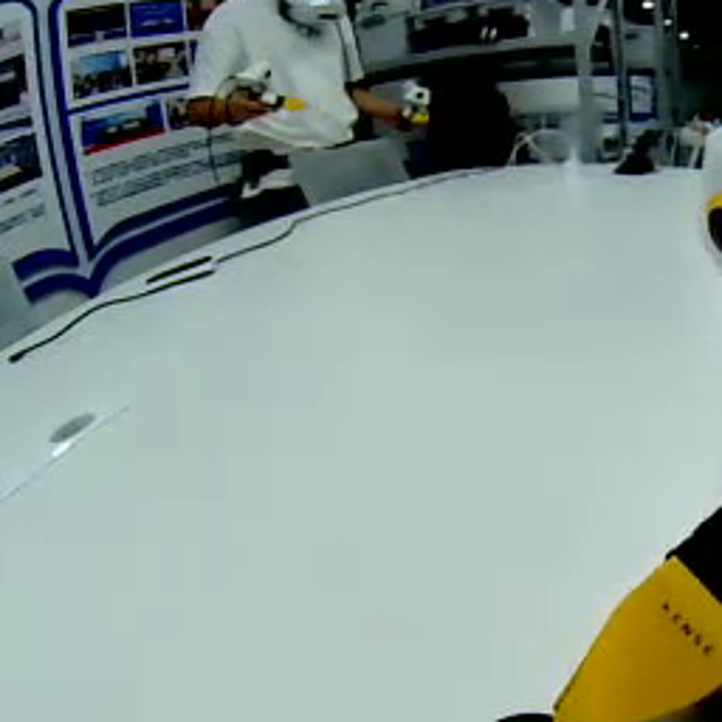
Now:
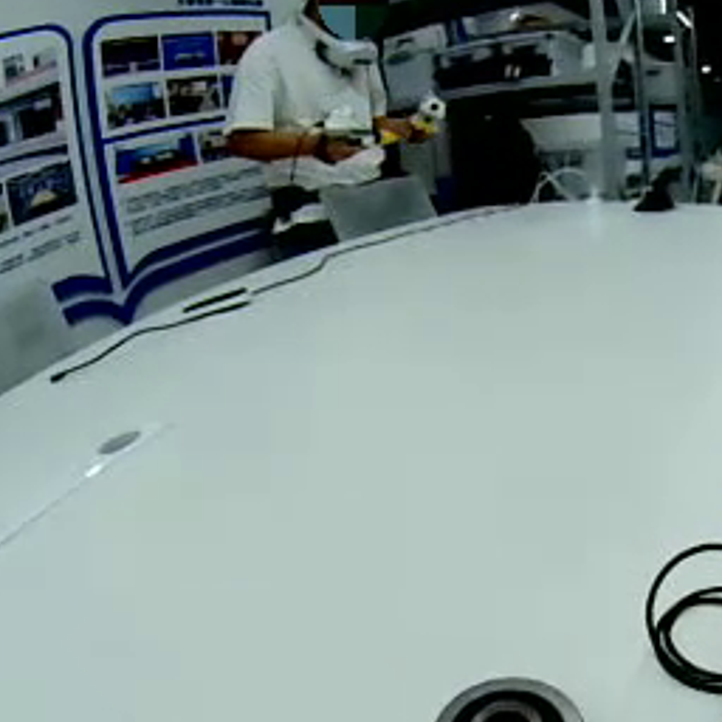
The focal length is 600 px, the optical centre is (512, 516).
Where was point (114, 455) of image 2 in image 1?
[68, 442]
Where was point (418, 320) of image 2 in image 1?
[392, 287]
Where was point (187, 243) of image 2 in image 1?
[155, 213]
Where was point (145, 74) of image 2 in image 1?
[111, 43]
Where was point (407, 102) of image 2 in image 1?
[380, 66]
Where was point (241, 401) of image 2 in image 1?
[202, 380]
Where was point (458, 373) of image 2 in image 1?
[436, 346]
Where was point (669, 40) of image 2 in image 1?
[649, 5]
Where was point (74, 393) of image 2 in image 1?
[32, 374]
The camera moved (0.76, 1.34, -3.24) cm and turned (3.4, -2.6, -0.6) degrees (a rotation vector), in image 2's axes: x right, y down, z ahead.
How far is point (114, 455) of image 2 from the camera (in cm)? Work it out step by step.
In image 1: (68, 442)
Lens distortion: too large to triangulate
Depth by eye ≈ 39.3 cm
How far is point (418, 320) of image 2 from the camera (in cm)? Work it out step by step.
In image 1: (392, 287)
Lens distortion: too large to triangulate
Depth by eye ≈ 57.2 cm
